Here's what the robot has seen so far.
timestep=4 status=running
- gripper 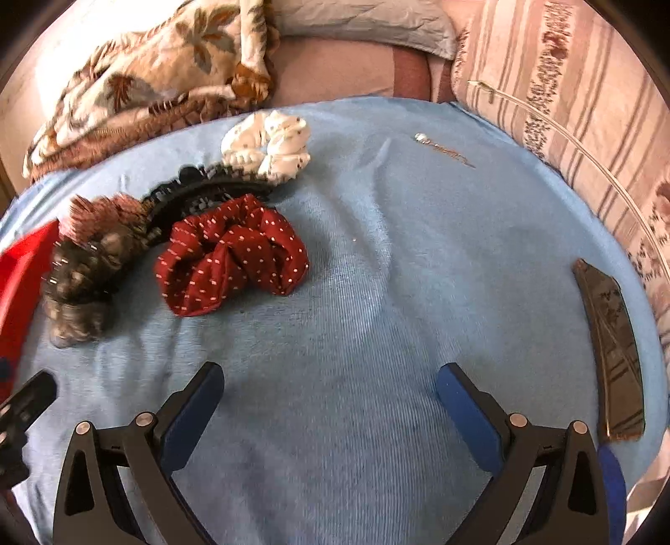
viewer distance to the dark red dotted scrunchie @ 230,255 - 123 mm
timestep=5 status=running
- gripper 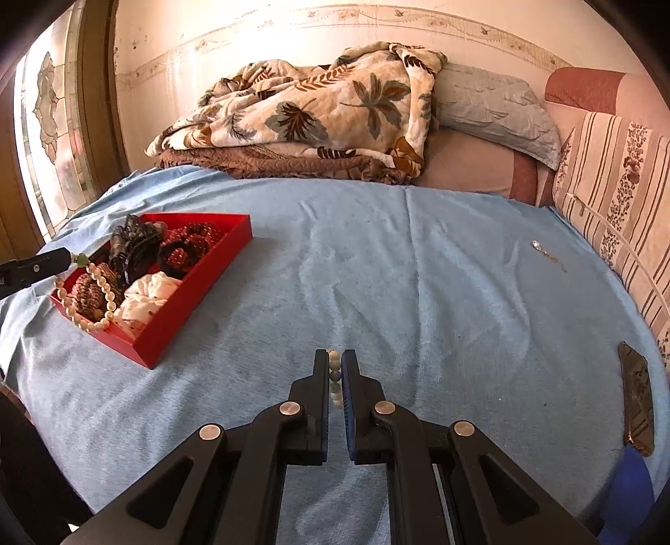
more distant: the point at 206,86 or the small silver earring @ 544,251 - the point at 206,86
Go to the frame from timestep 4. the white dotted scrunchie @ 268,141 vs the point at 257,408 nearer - the point at 257,408
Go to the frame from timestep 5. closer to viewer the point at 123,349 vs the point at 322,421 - the point at 322,421
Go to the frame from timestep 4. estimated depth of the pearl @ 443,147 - 268 mm
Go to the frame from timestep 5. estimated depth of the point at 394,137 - 504 mm
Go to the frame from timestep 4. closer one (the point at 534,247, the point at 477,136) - the point at 534,247
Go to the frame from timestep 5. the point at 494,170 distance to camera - 501 mm
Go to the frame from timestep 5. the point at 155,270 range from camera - 290 mm
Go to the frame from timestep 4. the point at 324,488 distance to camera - 86 mm
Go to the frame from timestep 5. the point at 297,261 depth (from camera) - 311 mm
